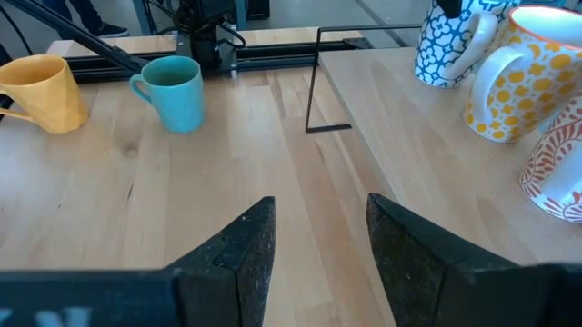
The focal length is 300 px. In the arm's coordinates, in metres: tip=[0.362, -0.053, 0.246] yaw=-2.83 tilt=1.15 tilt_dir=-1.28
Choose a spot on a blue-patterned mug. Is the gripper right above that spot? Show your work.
Blue-patterned mug: pixel (456, 39)
Spot straight below the gripper: below the image
Offset right in the image ≈ 0.170 m
Offset up in the image ≈ 0.256 m
Image right, in the arm's axes = (cos(yaw), sin(yaw)) = (cos(-2.83), sin(-2.83)) = (-0.952, -0.307)
Image up, in the arm's axes = (-sin(yaw), cos(yaw)) = (0.307, -0.952)
Move = offset right × image right + offset up × image up = 0.170 × (-0.952, -0.307) + 0.256 × (0.307, -0.952) = (-0.083, -0.296) m
New position = tip + move = (0.362, -0.053) + (-0.083, -0.296) = (0.279, -0.349) m
Length of the move = √((-0.083)² + (-0.296)²) = 0.307 m
Lined up (within 0.02 m)? 0.307 ≥ 0.02, so no
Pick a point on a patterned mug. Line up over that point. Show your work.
Patterned mug: pixel (550, 177)
Spot straight below the gripper: below the image
Offset right in the image ≈ 0.198 m
Offset up in the image ≈ 0.094 m
Image right, in the arm's axes = (cos(yaw), sin(yaw)) = (cos(-2.83), sin(-2.83)) = (-0.952, -0.307)
Image up, in the arm's axes = (-sin(yaw), cos(yaw)) = (0.307, -0.952)
Move = offset right × image right + offset up × image up = 0.198 × (-0.952, -0.307) + 0.094 × (0.307, -0.952) = (-0.160, -0.150) m
New position = tip + move = (0.362, -0.053) + (-0.160, -0.150) = (0.202, -0.203) m
Length of the move = √((-0.160)² + (-0.150)²) = 0.219 m
Already lined up (within 0.02 m)? 0.219 ≥ 0.02, so no
